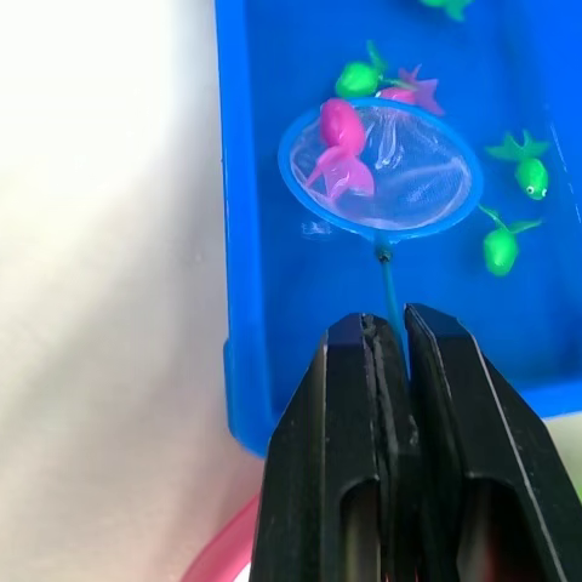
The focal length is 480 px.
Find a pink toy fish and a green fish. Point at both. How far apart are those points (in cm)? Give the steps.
Pink toy fish: at (341, 166), depth ~ 17.5 cm
Green fish: at (530, 170), depth ~ 24.7 cm
Gap in the image plane ~ 9.8 cm
Depth gap = 24.7 - 17.5 = 7.2 cm
Straight-line distance = sqrt(gap in the image plane**2 + depth gap**2) = sqrt(9.8**2 + 7.2**2) = 12.2 cm
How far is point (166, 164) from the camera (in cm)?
21.7
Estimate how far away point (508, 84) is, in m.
0.267
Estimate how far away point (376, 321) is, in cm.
8.4
